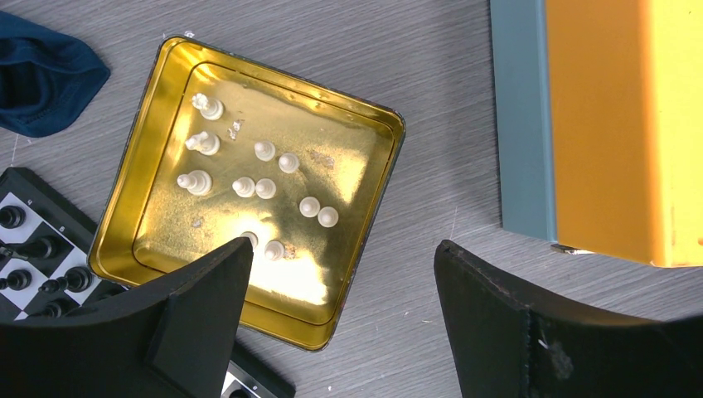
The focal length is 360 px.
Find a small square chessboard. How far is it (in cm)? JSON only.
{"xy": [40, 217], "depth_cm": 26.9}
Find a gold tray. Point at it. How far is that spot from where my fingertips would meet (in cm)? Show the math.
Where the fingertips would meet: at (339, 247), depth ≈ 14.9 cm
Gold tray: at (164, 225), depth ≈ 28.2 cm
Ahead = object depth - fingertip depth = 28.2 - 14.9 = 13.3 cm
Right of the fingertips ≈ -14.1 cm
Down from the fingertips ≈ 0.0 cm
Distance = √(ahead² + right² + down²) = √(13.3² + (-14.1)² + 0.0²) = 19.4 cm
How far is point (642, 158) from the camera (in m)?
0.145
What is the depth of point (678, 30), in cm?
13.8
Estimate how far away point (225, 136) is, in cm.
28.0
